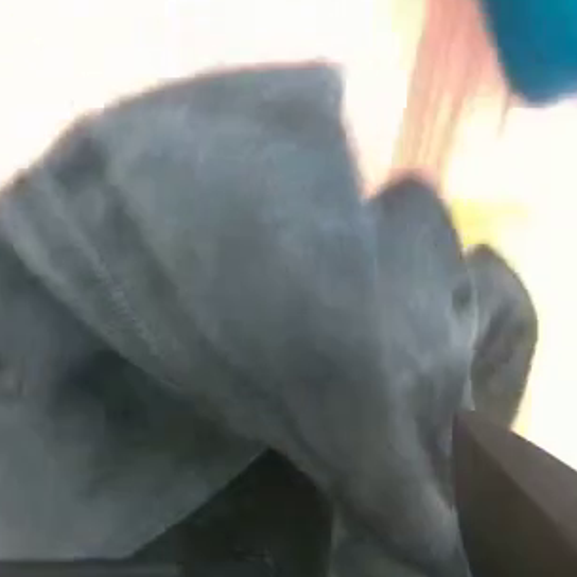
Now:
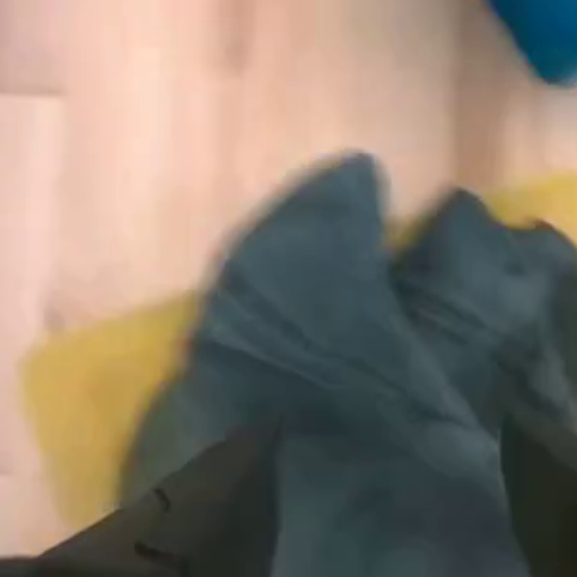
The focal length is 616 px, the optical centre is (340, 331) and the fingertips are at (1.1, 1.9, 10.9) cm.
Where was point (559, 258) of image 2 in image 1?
[505, 296]
